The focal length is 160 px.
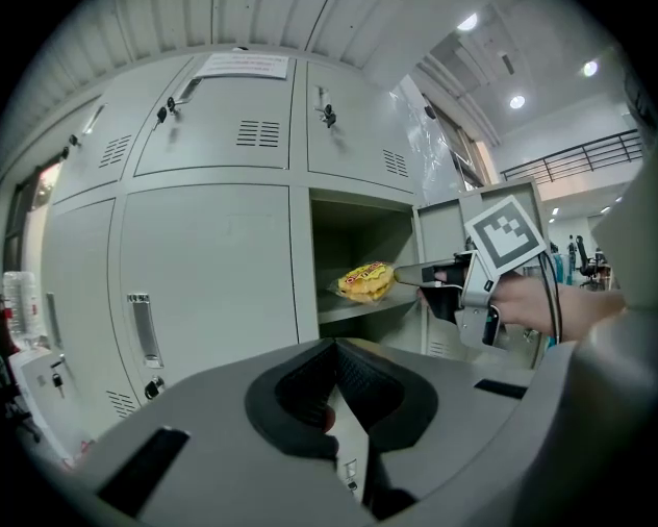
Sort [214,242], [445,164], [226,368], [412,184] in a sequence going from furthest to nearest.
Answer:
[445,164] > [412,184] > [214,242] > [226,368]

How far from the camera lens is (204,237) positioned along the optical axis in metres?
0.168

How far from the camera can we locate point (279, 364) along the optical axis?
0.232 feet

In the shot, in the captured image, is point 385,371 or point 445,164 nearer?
point 385,371

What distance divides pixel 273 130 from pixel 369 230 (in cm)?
44.5

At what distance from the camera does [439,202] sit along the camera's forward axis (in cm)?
27.1

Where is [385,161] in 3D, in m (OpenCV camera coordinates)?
(0.121, -0.219, 0.292)

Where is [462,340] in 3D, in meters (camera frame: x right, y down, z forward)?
(0.159, 0.092, 0.142)

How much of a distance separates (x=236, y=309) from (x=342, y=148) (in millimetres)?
315

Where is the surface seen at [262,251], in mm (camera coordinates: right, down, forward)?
(-86, -16, 196)

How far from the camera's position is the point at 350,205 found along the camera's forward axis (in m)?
0.358

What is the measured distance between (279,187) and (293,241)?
0.081 metres

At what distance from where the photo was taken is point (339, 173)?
0.247m

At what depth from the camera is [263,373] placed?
0.202 ft

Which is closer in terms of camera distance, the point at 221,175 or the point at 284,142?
the point at 221,175

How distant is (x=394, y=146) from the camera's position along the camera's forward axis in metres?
0.311

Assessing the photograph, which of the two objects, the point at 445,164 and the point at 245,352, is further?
the point at 445,164

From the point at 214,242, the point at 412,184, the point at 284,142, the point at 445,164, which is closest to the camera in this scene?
the point at 214,242

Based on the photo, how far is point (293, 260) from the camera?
0.688ft

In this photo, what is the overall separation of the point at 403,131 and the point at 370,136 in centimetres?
15.7

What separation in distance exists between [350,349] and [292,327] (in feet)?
0.444

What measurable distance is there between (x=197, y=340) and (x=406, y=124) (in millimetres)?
808

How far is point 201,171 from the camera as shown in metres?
0.166
